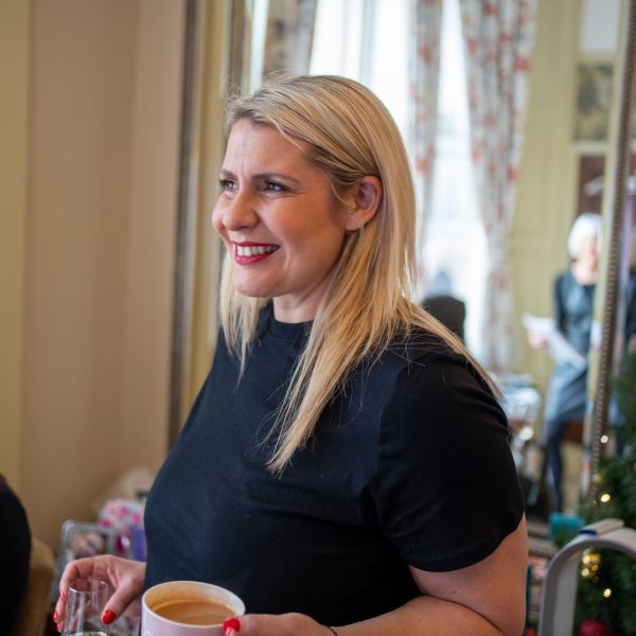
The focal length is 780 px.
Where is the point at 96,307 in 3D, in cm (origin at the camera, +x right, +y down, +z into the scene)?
(-74, -3, 263)

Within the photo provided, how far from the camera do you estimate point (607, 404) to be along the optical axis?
221 centimetres

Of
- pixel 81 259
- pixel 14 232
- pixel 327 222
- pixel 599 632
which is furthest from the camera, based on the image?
pixel 81 259

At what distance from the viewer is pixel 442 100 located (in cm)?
232

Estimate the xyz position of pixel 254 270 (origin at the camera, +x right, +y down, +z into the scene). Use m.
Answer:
(-0.08, -0.06, 1.05)

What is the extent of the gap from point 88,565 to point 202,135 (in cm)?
188

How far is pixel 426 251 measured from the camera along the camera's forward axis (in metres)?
2.37

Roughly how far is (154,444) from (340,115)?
207 centimetres

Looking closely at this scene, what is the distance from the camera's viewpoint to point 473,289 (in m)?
2.32

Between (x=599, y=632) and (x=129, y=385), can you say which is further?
(x=129, y=385)

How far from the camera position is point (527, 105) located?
7.24ft

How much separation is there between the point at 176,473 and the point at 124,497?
5.44ft

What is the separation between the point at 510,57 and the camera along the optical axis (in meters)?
2.23

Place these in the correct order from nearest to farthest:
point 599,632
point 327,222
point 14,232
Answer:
point 327,222, point 599,632, point 14,232

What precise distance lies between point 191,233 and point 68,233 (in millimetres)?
432

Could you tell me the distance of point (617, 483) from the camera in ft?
5.61

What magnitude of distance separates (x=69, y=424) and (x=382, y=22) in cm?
162

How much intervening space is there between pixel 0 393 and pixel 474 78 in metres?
1.59

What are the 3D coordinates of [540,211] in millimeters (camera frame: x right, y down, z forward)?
(628, -301, 2221)

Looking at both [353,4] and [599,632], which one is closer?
[599,632]

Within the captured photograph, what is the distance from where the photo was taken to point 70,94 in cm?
238

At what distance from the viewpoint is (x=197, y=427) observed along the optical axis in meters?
1.16

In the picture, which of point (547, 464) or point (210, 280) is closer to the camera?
point (547, 464)
